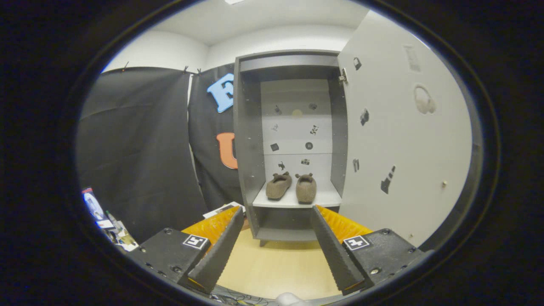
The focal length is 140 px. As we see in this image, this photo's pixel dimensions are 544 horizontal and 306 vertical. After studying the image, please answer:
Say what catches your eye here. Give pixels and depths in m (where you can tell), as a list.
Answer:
- pale wooden floor [276,267]
- white shelf [327,199]: 0.476 m

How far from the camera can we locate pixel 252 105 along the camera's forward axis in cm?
53.1

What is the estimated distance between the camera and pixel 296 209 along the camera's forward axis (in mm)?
714

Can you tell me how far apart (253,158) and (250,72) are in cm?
39.5

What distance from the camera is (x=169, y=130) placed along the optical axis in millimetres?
776

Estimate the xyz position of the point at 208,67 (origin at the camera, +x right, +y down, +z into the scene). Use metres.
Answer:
(-0.682, -0.998, 0.967)

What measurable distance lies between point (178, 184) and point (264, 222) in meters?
0.733

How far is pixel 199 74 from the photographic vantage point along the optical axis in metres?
0.894

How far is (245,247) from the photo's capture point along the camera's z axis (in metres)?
0.541

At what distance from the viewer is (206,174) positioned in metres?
0.997

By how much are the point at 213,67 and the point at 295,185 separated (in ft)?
4.376

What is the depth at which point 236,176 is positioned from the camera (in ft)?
3.123

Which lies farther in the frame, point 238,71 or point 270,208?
point 270,208

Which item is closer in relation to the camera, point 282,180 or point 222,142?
point 282,180

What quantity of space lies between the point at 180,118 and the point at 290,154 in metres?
0.912

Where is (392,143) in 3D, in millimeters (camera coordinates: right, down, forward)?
(185, -21, 156)

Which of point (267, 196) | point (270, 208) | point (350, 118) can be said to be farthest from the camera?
point (270, 208)

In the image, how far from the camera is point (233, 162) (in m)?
0.935
